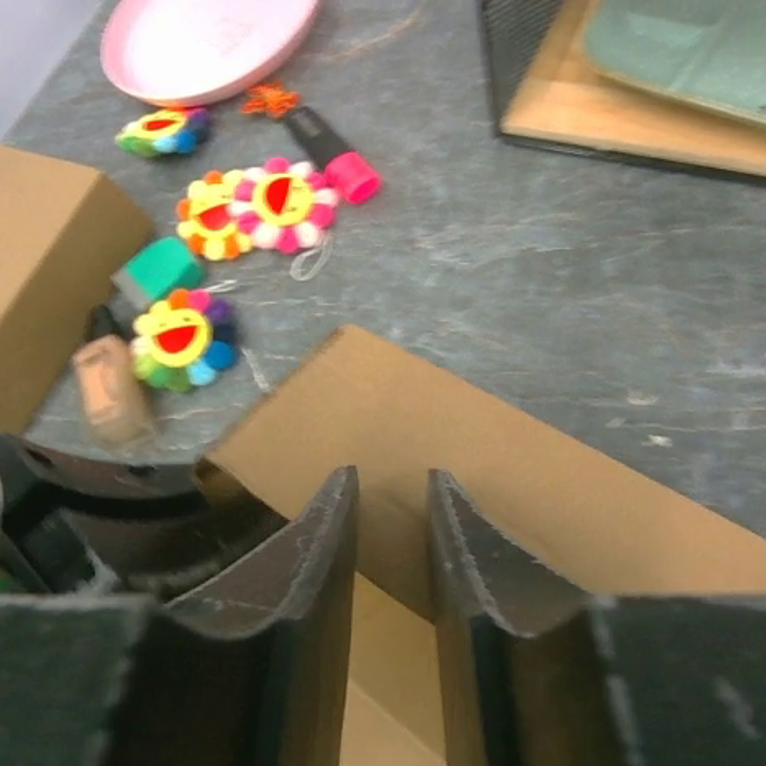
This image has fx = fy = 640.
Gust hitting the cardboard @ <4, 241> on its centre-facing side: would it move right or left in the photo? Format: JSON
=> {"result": "left"}
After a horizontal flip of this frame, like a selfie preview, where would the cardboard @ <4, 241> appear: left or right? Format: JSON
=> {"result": "right"}
